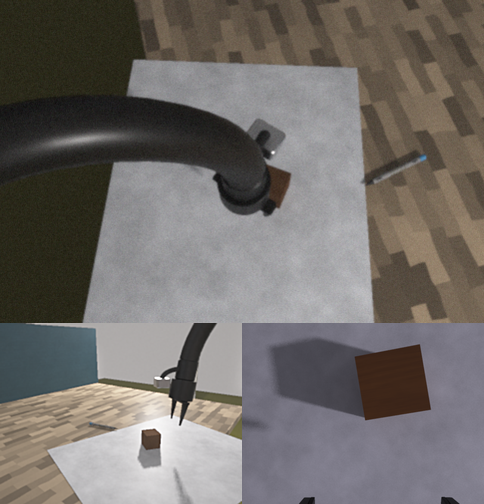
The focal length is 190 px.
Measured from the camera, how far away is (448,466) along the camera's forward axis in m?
0.174

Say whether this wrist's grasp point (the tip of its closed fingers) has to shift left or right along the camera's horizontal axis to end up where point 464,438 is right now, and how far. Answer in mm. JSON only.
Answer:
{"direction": "right", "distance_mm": 83}

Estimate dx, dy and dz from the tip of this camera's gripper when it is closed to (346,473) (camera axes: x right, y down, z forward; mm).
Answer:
(-24, 11, 81)

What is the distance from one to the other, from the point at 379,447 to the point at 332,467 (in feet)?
0.161

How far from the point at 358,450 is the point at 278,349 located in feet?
0.410

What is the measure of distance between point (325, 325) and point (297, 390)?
0.068m

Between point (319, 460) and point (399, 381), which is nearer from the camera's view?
point (399, 381)

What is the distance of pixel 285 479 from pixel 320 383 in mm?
99

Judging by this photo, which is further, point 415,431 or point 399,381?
point 415,431

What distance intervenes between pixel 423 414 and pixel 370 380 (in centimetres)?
7.0

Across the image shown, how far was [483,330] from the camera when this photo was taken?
172 mm

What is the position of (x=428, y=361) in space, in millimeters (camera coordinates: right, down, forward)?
(60, -48, 176)

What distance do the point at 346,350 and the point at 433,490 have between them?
0.153 m

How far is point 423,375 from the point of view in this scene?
13.1cm

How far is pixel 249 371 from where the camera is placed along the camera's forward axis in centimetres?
19.0

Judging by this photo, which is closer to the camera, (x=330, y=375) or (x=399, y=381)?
(x=399, y=381)

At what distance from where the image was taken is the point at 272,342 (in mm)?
188

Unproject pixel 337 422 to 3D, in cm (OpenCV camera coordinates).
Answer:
(-2.5, 0.8, 18.3)

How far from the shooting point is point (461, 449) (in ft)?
0.569

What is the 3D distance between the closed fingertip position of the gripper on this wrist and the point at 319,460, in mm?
96

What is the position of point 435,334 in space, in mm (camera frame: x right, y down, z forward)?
(66, -72, 175)

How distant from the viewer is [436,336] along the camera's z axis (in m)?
0.175

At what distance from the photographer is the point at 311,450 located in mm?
185

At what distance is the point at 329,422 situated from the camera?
0.183 meters
